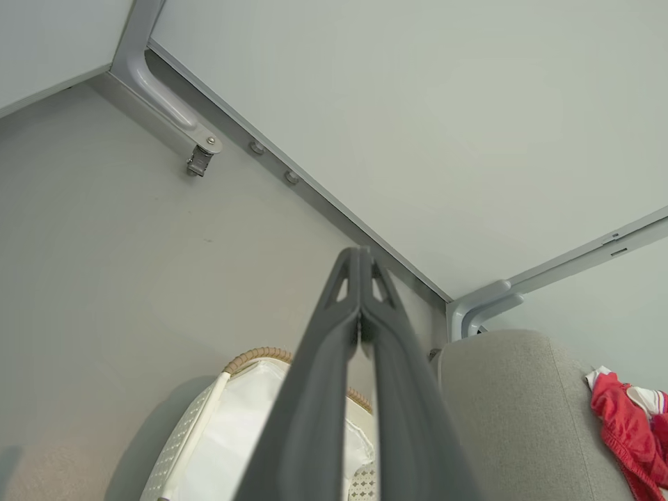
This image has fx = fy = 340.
### Give the 3D distance separating point (541, 385) and point (6, 204). Use a full sentence.
The 3D distance between point (541, 385) and point (6, 204) comes to 0.818m.

### Give the 3D distance separating point (273, 88) and point (314, 146). Use a full sentence.
The 3D distance between point (273, 88) and point (314, 146) comes to 0.136m.

### Give the 3D distance separating point (84, 303) and point (467, 200). Use a full sentence.
The 3D distance between point (84, 303) and point (467, 200) comes to 0.702m.

### Give me the depth of point (314, 146). Use a full sentence.
In this image, the depth of point (314, 146) is roughly 0.709m.

### How much distance separates the camera from point (467, 200)? Use a full sentence.
Point (467, 200) has a depth from the camera of 0.727m.

### Hey, which is nearer the camera, point (541, 385) or point (84, 303)? Use a full sentence.
Between point (84, 303) and point (541, 385), the nearer to the camera turns out to be point (84, 303).

